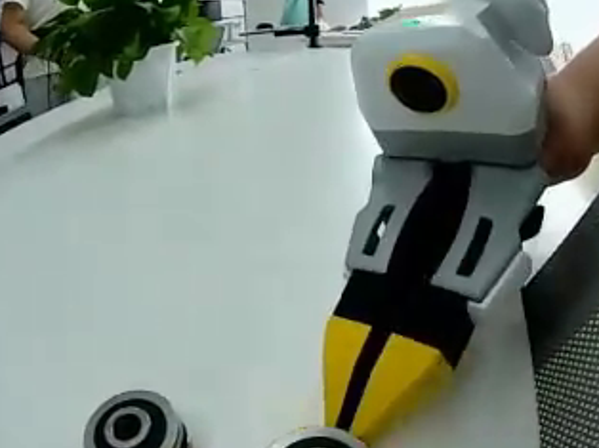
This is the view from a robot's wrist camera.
Input: The spot at <98, 336> or the spot at <117, 267>, farther from camera?
Options: the spot at <117, 267> | the spot at <98, 336>
Output: the spot at <117, 267>
Input: The spot at <67, 140> or the spot at <449, 90>, farther from camera?
Options: the spot at <449, 90> | the spot at <67, 140>
Output: the spot at <67, 140>
Input: The spot at <134, 325> or the spot at <306, 65>, farther from camera?
Options: the spot at <134, 325> | the spot at <306, 65>
Output: the spot at <306, 65>
Input: Tell me the distance from the camera to the spot at <222, 340>.
Options: 30 cm | 46 cm | 20 cm
Output: 20 cm
